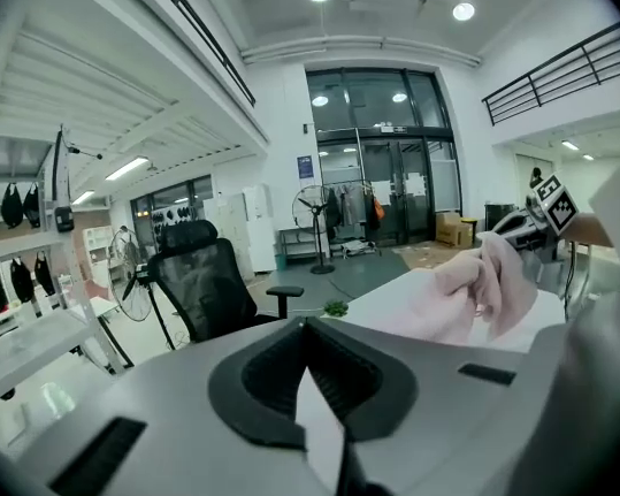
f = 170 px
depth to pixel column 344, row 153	3.41 meters
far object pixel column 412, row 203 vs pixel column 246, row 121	Pixel column 412, row 203
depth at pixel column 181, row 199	3.86 meters
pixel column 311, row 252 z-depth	3.53 meters
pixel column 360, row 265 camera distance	3.01 meters
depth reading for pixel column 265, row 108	3.01 meters
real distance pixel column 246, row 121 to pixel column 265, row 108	1.39 meters
